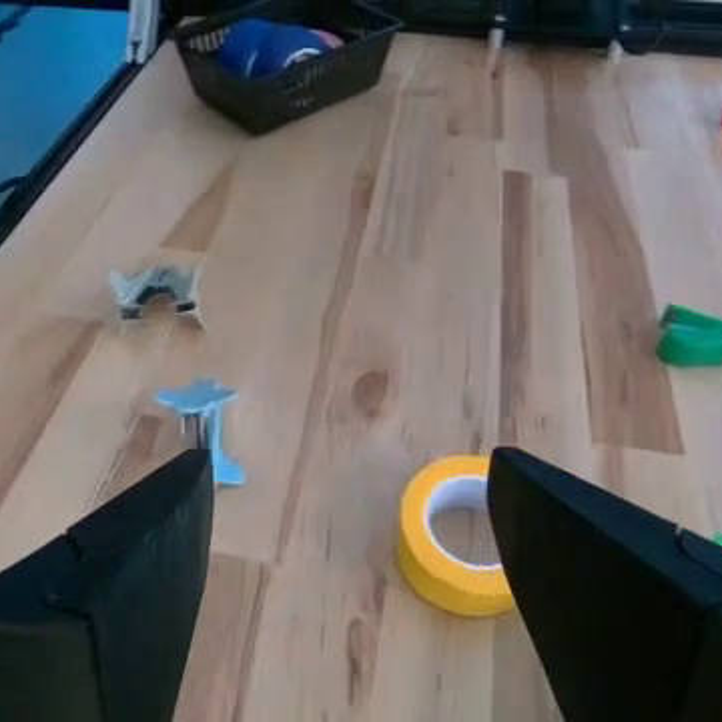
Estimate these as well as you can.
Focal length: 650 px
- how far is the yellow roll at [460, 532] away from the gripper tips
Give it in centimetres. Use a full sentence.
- The Euclidean distance from the gripper fingertips to the yellow roll at [460, 532] is 19.7 cm.
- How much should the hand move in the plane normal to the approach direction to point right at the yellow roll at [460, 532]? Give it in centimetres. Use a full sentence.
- The gripper should go 6.0 cm to the right and 11.6 cm down.
